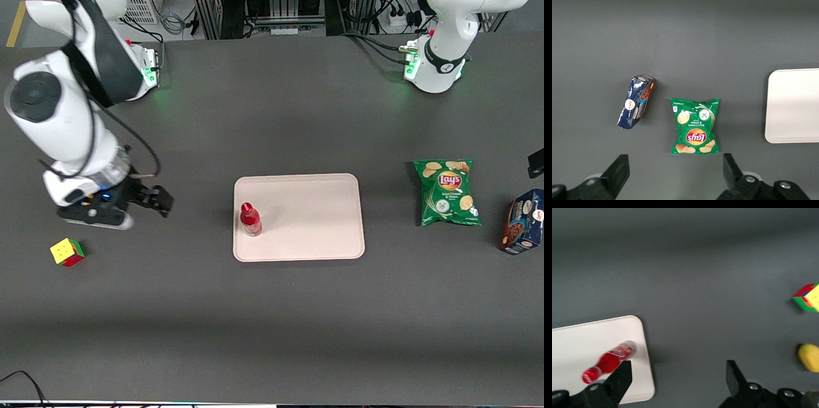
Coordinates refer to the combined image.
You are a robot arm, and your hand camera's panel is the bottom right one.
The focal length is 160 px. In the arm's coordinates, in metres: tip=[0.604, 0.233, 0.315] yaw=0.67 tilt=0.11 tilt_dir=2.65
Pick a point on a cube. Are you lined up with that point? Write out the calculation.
Cube: at (807, 297)
Spot straight below the gripper: (689, 322)
Offset right in the picture ≈ 0.308 m
Offset up in the picture ≈ 0.066 m
Picture right, in the arm's axes = (cos(yaw), sin(yaw)) = (cos(0.67), sin(0.67)) = (0.784, 0.621)
Picture up, in the arm's axes = (-sin(yaw), cos(yaw)) = (-0.621, 0.784)
Move = offset right * picture right + offset up * picture up = 0.308 * (0.784, 0.621) + 0.066 * (-0.621, 0.784) = (0.200, 0.243) m
Goal = tip + move = (0.604, 0.233) + (0.200, 0.243) = (0.804, 0.476) m
Distance to move = sqrt(0.200^2 + 0.243^2) = 0.315 m
Lined up (within 0.02 m)? 0.315 >= 0.02, so no
